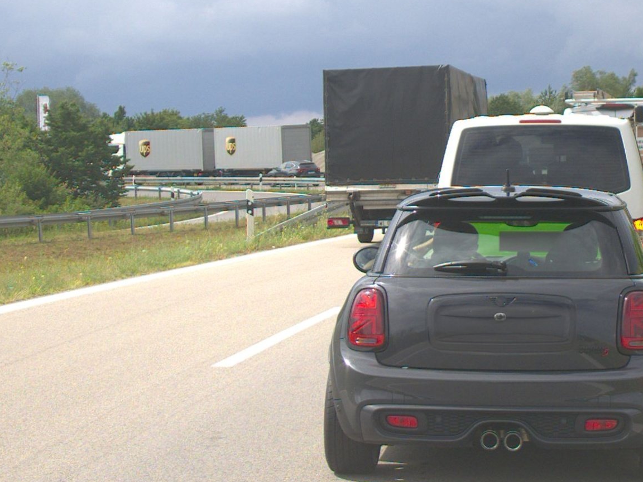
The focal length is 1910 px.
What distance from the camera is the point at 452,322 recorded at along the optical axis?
8.81 metres

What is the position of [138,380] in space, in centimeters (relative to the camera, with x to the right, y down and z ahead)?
(-131, 99, 1372)

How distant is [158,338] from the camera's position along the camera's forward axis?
56.2 feet

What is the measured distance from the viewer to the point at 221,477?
9.43 meters

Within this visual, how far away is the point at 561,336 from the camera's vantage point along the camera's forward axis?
8.80 metres

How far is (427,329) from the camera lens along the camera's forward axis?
8848 millimetres

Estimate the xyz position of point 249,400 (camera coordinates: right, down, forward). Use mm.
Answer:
(-466, 1025, 12401)

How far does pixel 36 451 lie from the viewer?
10.4 metres

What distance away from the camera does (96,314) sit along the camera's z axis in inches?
783

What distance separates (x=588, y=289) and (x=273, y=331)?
30.2ft

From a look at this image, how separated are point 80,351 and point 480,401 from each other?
25.9 ft

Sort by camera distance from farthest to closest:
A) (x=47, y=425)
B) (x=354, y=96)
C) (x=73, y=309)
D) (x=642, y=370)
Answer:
(x=354, y=96) → (x=73, y=309) → (x=47, y=425) → (x=642, y=370)

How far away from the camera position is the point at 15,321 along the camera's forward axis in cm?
1915

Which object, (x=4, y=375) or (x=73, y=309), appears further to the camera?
(x=73, y=309)

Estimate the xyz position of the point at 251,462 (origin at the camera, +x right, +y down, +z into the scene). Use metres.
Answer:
(-0.36, 1.14, 9.91)

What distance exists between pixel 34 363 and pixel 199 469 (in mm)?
5647

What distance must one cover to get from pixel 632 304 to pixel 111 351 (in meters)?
7.89

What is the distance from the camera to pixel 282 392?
13016 millimetres

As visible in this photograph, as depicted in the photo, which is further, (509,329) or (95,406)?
(95,406)

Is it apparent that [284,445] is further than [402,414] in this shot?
Yes

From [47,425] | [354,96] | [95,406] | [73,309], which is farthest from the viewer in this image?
[354,96]

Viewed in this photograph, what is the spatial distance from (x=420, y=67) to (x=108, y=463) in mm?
24665

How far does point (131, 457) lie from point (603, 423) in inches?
110
